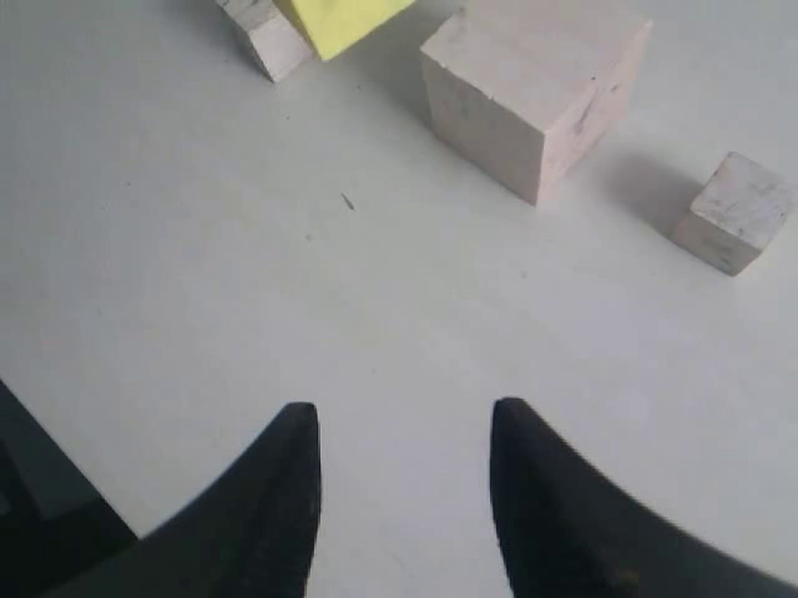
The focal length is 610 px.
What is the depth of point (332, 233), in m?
0.375
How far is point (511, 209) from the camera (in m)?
0.359
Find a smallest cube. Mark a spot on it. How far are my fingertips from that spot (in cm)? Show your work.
Where the fingertips would meet: pixel (404, 447), depth ≈ 12.0 cm
Smallest cube: pixel (732, 221), depth ≈ 29.5 cm
Forward = object depth - fingertip depth = 29.5 - 12.0 = 17.5 cm
Right of the fingertips ≈ 15.8 cm
Down from the fingertips ≈ -5.9 cm
Distance = √(forward² + right² + down²) = √(17.5² + 15.8² + (-5.9)²) = 24.3 cm
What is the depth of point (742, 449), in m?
0.297
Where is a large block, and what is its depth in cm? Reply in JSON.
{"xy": [530, 77], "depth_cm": 29.4}
